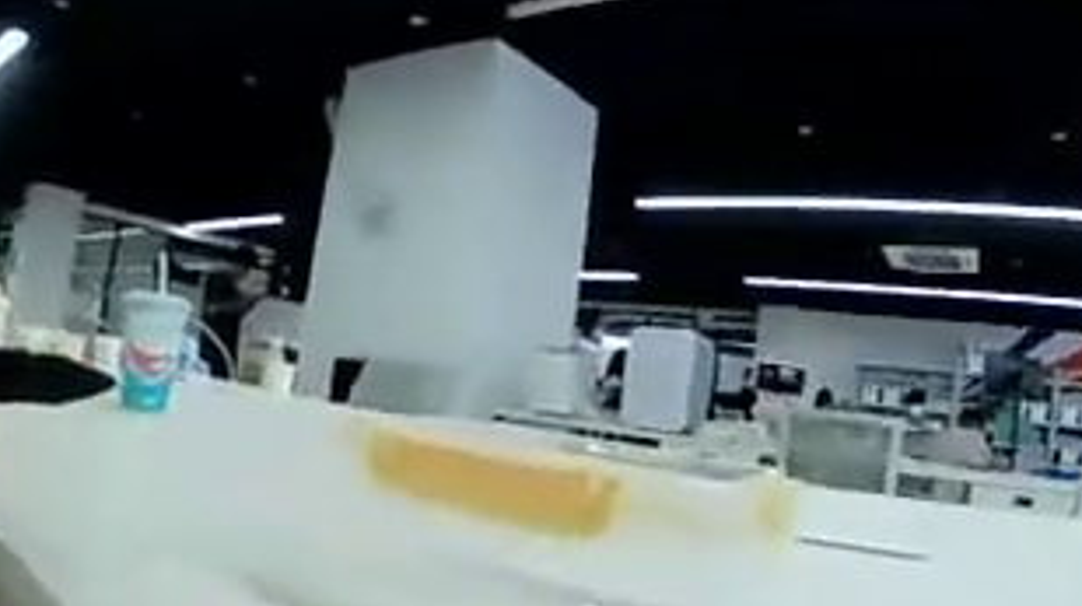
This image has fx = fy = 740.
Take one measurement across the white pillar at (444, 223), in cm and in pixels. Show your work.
Actual size ≈ 137.1 cm
Edge pixels: (324, 208), (581, 240)
Size in the image = √((581 − 324)² + (240 − 208)²) = 259 px
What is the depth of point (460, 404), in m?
3.219
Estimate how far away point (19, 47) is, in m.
3.952
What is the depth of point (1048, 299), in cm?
472.9
